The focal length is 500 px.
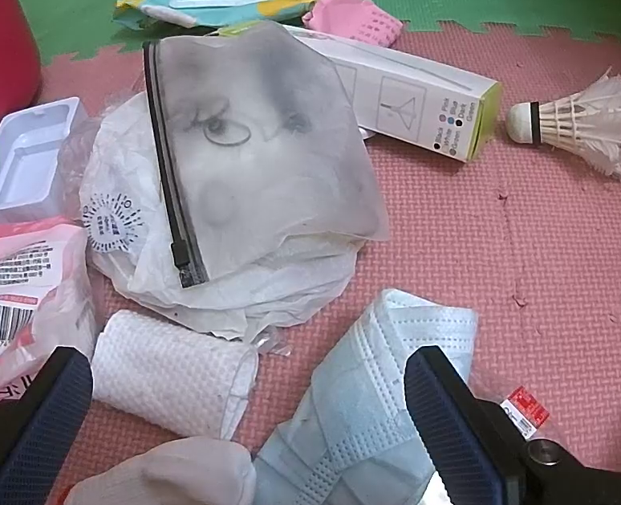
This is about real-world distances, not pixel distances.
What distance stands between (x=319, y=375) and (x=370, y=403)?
0.026 meters

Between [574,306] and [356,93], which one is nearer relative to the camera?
[574,306]

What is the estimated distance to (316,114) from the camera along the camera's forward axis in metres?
0.238

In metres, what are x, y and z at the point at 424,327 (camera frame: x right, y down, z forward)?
(0.043, 0.028, 0.180)

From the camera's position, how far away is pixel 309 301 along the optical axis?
231mm

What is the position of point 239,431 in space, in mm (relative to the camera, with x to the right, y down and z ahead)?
(-30, 81, 210)

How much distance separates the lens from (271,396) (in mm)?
219

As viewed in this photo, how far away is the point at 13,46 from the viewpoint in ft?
1.064

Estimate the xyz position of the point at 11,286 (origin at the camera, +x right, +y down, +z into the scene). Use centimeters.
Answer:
(-14.6, 1.9, 21.1)

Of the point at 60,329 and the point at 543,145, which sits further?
the point at 543,145

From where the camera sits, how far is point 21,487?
6.8 cm

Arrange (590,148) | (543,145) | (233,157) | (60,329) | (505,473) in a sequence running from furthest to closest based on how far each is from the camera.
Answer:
(543,145) → (590,148) → (233,157) → (60,329) → (505,473)

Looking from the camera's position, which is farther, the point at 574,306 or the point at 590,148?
the point at 590,148

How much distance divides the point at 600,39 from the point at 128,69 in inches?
17.45

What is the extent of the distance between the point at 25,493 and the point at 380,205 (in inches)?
7.77

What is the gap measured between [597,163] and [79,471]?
0.334 meters

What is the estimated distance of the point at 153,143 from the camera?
9.44 inches

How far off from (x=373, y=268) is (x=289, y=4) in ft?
0.858

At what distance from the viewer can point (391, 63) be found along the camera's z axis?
28.1cm

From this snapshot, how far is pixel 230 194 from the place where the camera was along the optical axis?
0.713 ft

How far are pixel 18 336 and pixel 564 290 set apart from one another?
0.876 feet

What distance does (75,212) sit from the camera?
0.810 feet

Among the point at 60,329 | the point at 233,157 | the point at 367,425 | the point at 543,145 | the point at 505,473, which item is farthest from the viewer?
the point at 543,145
